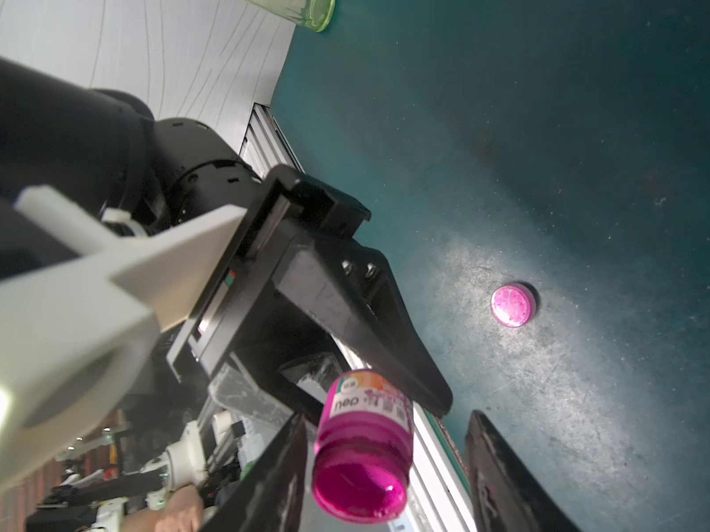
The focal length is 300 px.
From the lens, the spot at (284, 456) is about 8.5 centimeters away.
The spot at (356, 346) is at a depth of 11.1 centimeters.
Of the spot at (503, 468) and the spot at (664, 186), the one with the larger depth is the spot at (664, 186).
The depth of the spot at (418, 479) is 32.7 centimeters.
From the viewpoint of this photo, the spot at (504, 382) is 25.2 centimeters away.
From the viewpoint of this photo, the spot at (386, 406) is 9.9 centimeters away.
